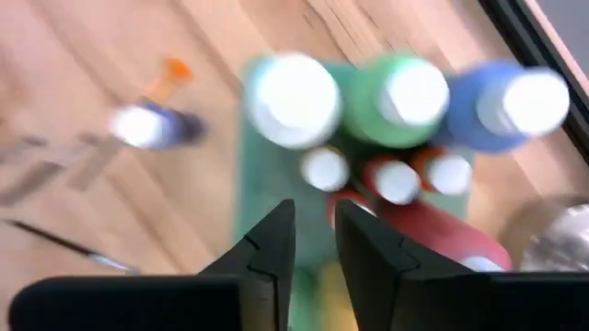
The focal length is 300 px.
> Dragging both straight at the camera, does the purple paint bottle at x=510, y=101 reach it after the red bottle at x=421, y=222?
No.
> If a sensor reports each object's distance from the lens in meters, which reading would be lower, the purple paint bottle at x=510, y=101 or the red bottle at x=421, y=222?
The purple paint bottle.
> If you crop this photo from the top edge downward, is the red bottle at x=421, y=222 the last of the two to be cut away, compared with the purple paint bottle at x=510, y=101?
Yes.
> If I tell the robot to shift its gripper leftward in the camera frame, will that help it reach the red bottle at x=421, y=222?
No.
